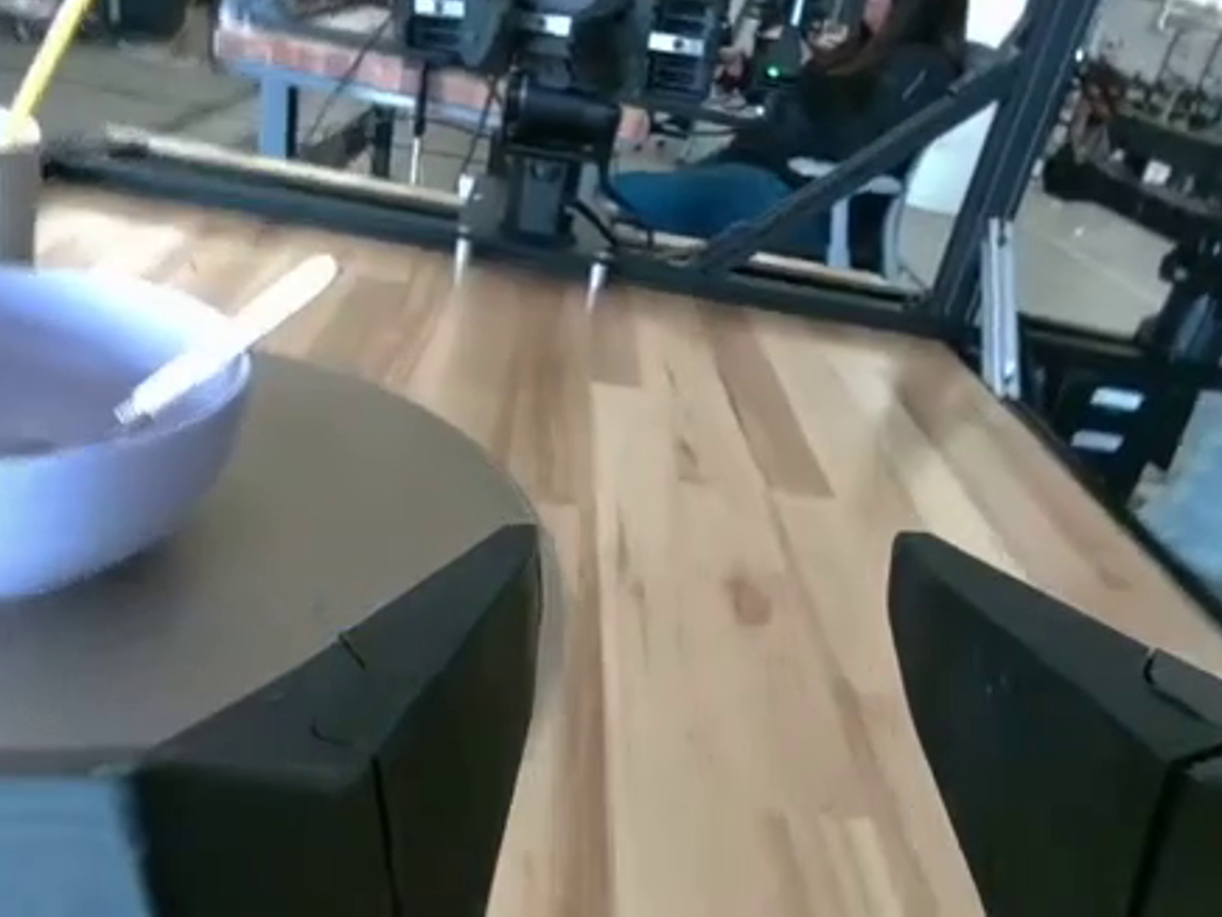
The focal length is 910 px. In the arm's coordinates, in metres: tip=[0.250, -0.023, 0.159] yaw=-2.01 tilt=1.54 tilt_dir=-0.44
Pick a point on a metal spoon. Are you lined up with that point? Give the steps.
Metal spoon: at (231, 343)
Going straight down, the gripper lands: below the image
Offset right in the image: about -0.159 m
Offset up in the image: about 0.229 m
Image right, in the arm's axes = (cos(yaw), sin(yaw)) = (cos(-2.01), sin(-2.01)) = (-0.425, -0.905)
Image up, in the arm's axes = (-sin(yaw), cos(yaw)) = (0.905, -0.425)
Move = offset right * image right + offset up * image up = -0.159 * (-0.425, -0.905) + 0.229 * (0.905, -0.425) = (0.275, 0.047) m
Target = tip + move = (0.250, -0.023) + (0.275, 0.047) = (0.525, 0.024) m
Length of the move = sqrt(0.275^2 + 0.047^2) = 0.279 m
Lined up (within 0.02 m)? 0.279 >= 0.02, so no
